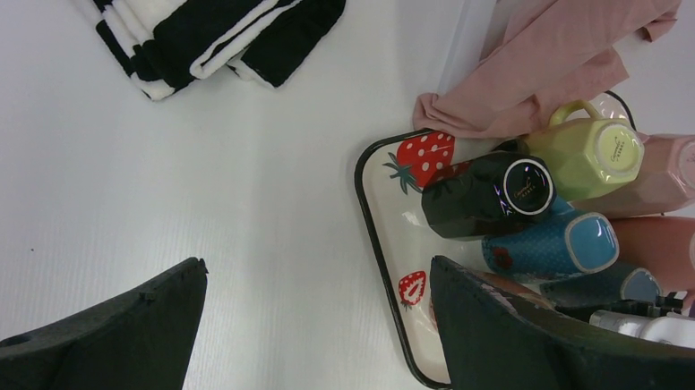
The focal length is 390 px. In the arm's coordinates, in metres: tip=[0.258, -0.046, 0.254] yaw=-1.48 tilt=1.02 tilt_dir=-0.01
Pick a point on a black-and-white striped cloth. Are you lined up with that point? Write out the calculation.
Black-and-white striped cloth: pixel (174, 39)
Spot straight below the gripper: (280, 265)
Gap right in the picture ≈ -0.099 m
Gap up in the picture ≈ 0.196 m
Picture right, in the arm's axes = (cos(yaw), sin(yaw)) = (cos(-1.48), sin(-1.48)) = (0.091, -0.996)
Picture up, in the arm's axes = (-sin(yaw), cos(yaw)) = (0.996, 0.091)
Move = gap right × picture right + gap up × picture up = -0.099 × (0.091, -0.996) + 0.196 × (0.996, 0.091) = (0.186, 0.116) m
New position = tip + move = (0.258, -0.046) + (0.186, 0.116) = (0.444, 0.070) m
Distance to move = √(0.186² + 0.116²) = 0.219 m
Lined up (within 0.02 m)? 0.219 ≥ 0.02, so no
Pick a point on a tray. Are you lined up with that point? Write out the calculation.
Tray: pixel (427, 149)
Spot straight below the gripper: (280, 265)
Gap right in the picture ≈ 0.158 m
Gap up in the picture ≈ 0.123 m
Picture right, in the arm's axes = (cos(yaw), sin(yaw)) = (cos(-1.48), sin(-1.48)) = (0.091, -0.996)
Picture up, in the arm's axes = (-sin(yaw), cos(yaw)) = (0.996, 0.091)
Move = gap right × picture right + gap up × picture up = 0.158 × (0.091, -0.996) + 0.123 × (0.996, 0.091) = (0.137, -0.146) m
New position = tip + move = (0.258, -0.046) + (0.137, -0.146) = (0.395, -0.192) m
Distance to move = √(0.137² + (-0.146)²) = 0.200 m
Lined up (within 0.02 m)? 0.200 ≥ 0.02, so no
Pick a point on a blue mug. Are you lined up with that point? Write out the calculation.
Blue mug: pixel (564, 248)
Spot straight below the gripper: (280, 265)
Gap right in the picture ≈ 0.235 m
Gap up in the picture ≈ 0.012 m
Picture right, in the arm's axes = (cos(yaw), sin(yaw)) = (cos(-1.48), sin(-1.48)) = (0.091, -0.996)
Picture up, in the arm's axes = (-sin(yaw), cos(yaw)) = (0.996, 0.091)
Move = gap right × picture right + gap up × picture up = 0.235 × (0.091, -0.996) + 0.012 × (0.996, 0.091) = (0.033, -0.233) m
New position = tip + move = (0.258, -0.046) + (0.033, -0.233) = (0.291, -0.279) m
Distance to move = √(0.033² + (-0.233)²) = 0.235 m
Lined up (within 0.02 m)? 0.235 ≥ 0.02, so no
